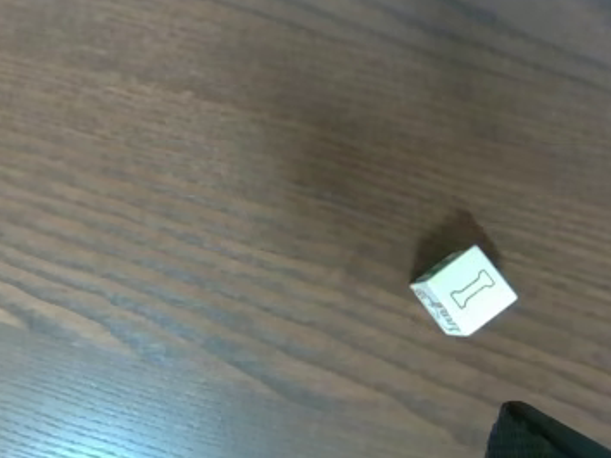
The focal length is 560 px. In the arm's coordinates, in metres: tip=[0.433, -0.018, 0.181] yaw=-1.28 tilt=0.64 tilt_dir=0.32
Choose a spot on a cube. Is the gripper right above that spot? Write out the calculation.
Cube: at (465, 291)
Spot straight below the gripper: (230, 364)
Gap right in the image ≈ 0.106 m
Gap up in the image ≈ 0.035 m
Image right, in the arm's axes = (cos(yaw), sin(yaw)) = (cos(-1.28), sin(-1.28)) = (0.287, -0.958)
Image up, in the arm's axes = (-sin(yaw), cos(yaw)) = (0.958, 0.287)
Move = gap right * image right + gap up * image up = 0.106 * (0.287, -0.958) + 0.035 * (0.958, 0.287) = (0.064, -0.092) m
Target = tip + move = (0.433, -0.018) + (0.064, -0.092) = (0.497, -0.110) m
Distance to move = sqrt(0.064^2 + (-0.092)^2) = 0.112 m
Lined up (within 0.02 m)? 0.112 >= 0.02, so no
